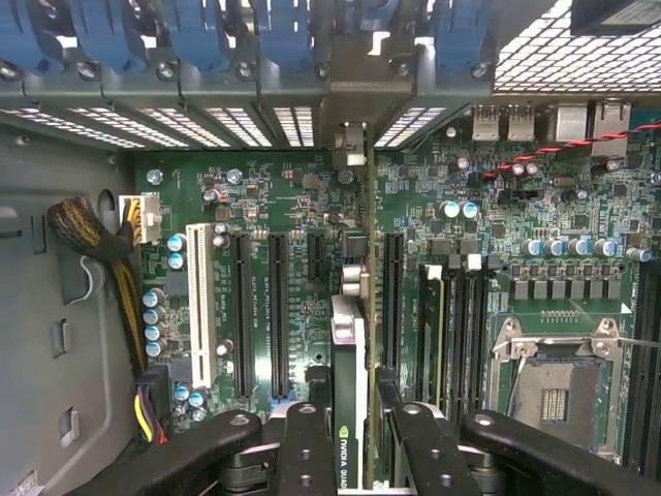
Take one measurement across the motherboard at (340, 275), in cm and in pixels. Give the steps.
True span ≈ 27.6 cm
Endpoints: (142, 262), (638, 296)
Span in pixels = √((638 - 142)² + (296 - 262)²) = 497 px
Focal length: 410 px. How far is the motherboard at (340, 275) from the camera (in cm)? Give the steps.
Depth = focal length × true span / span in pixels = 410 × 27.6 / 497 = 22.8 cm
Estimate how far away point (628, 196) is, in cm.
22.1
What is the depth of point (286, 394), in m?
0.226
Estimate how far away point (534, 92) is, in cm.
17.7
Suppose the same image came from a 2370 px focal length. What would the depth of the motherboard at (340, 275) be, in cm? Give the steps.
Depth = focal length × true span / span in pixels = 2370 × 27.6 / 497 = 131.6 cm
